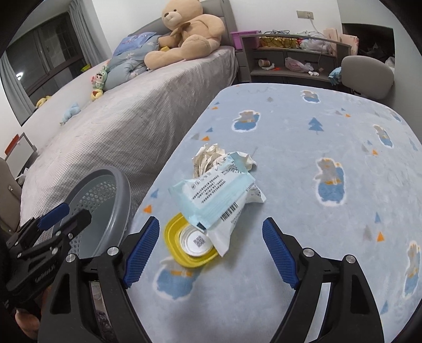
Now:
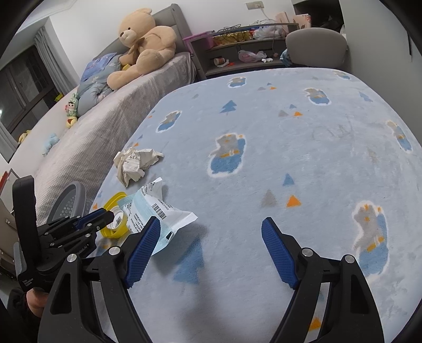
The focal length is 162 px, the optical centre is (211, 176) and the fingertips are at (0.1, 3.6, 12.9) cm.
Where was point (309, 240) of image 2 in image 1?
[387, 267]
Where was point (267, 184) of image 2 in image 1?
[365, 219]
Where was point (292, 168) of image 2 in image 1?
[379, 208]
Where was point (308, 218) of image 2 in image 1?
[388, 251]
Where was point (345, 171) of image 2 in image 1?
[405, 215]
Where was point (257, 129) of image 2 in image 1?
[350, 160]
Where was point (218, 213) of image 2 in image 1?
[334, 243]
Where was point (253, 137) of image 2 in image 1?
[348, 168]
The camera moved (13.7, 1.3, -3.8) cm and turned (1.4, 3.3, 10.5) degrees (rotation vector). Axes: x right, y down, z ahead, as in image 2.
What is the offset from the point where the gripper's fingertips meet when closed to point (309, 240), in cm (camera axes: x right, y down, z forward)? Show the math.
Same point in image 1: (387, 267)
Lens distortion: too large to triangulate
Depth ≈ 12.6 cm
Right of the camera ≈ 9.4 cm
Down from the camera ≈ 6.1 cm
Offset = (right, down, depth) - fingertips = (9.4, 6.1, 12.6) - (0.1, 3.6, 12.9) = (9.3, 2.5, -0.3) cm
Would closing now pinch that exact spot? no
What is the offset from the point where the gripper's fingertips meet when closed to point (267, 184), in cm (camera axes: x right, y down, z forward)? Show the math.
Same point in image 1: (365, 219)
Lens distortion: too large to triangulate
Depth ≈ 18.2 cm
Right of the camera ≈ 6.5 cm
Down from the camera ≈ 0.9 cm
Offset = (right, down, depth) - fingertips = (6.5, 0.9, 18.2) - (0.1, 3.6, 12.9) = (6.4, -2.7, 5.3) cm
Would closing now pinch that exact spot? no
